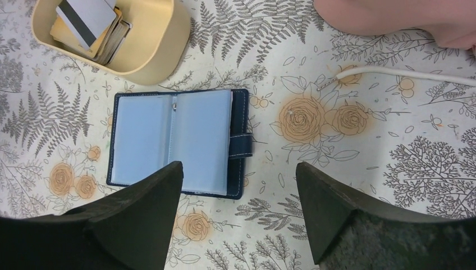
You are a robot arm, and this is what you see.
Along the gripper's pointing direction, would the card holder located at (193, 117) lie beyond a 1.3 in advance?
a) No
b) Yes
b
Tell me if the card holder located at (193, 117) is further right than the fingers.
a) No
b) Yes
a
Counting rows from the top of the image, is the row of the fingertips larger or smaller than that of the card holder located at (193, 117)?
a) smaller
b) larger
b
